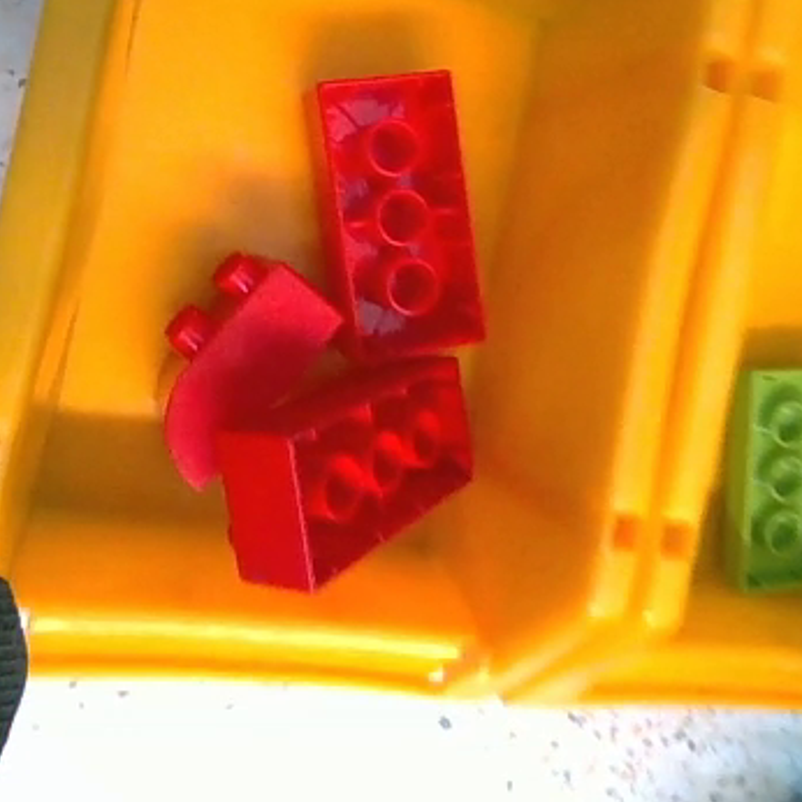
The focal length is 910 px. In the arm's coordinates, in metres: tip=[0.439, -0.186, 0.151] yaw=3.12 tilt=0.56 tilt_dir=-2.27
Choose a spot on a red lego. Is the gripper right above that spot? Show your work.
Red lego: pixel (341, 464)
Where the gripper would land: (292, 462)
Error right in the picture ≈ 0.011 m
Error up in the picture ≈ -0.003 m
Picture right, in the arm's axes = (cos(yaw), sin(yaw)) = (cos(3.12), sin(3.12)) = (-1.000, 0.022)
Picture up, in the arm's axes = (-sin(yaw), cos(yaw)) = (-0.022, -1.000)
Move = error right × picture right + error up × picture up = 0.011 × (-1.000, 0.022) + (-0.003) × (-0.022, -1.000) = (-0.011, 0.003) m
New position = tip + move = (0.439, -0.186) + (-0.011, 0.003) = (0.428, -0.183) m
Distance to move = √((-0.011)² + 0.003²) = 0.011 m
Lined up (within 0.02 m)? 0.011 < 0.02, so yes
